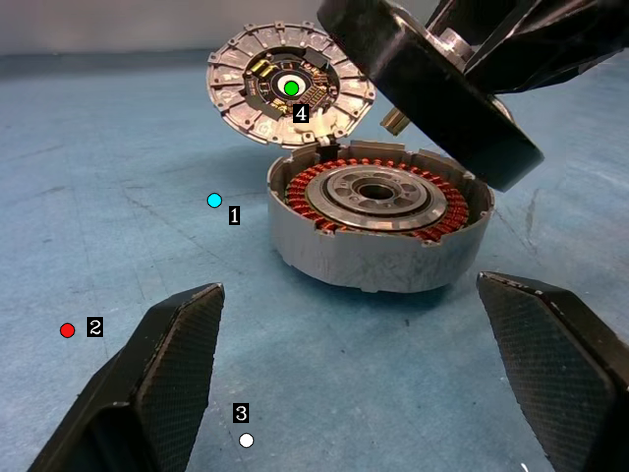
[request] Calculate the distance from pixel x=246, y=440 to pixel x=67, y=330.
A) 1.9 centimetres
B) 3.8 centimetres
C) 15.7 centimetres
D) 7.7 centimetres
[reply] D
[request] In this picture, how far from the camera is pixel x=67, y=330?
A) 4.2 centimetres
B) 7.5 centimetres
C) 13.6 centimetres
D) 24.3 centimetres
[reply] C
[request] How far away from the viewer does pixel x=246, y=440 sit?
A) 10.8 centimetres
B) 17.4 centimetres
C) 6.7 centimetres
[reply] A
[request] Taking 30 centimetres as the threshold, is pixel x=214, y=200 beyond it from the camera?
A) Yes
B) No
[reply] B
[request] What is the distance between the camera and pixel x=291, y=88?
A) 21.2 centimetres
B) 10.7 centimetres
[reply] A
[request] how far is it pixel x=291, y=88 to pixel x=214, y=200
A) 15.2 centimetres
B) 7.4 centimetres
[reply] B
